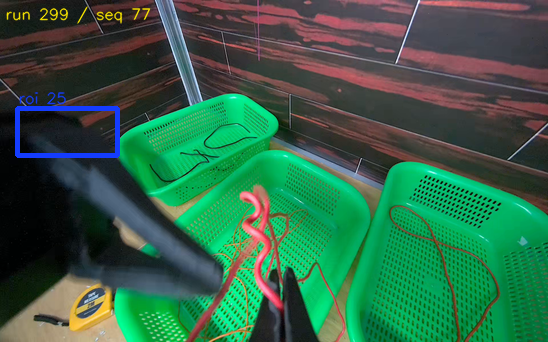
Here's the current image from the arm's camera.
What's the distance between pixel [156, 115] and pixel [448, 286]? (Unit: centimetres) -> Somewhere around 93.6 centimeters.
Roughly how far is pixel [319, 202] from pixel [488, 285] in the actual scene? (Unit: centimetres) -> Estimated: 32.2 centimeters.
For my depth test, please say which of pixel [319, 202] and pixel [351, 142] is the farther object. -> Pixel [351, 142] is deeper.
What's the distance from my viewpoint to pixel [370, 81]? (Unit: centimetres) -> I'd say 38.6 centimeters.
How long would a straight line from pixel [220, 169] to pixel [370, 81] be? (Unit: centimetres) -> Roughly 37.6 centimeters in a straight line.
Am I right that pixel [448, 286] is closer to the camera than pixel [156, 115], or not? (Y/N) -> Y
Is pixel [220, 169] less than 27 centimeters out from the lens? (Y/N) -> N
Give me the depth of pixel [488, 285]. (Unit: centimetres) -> 33.9 centimeters or so.
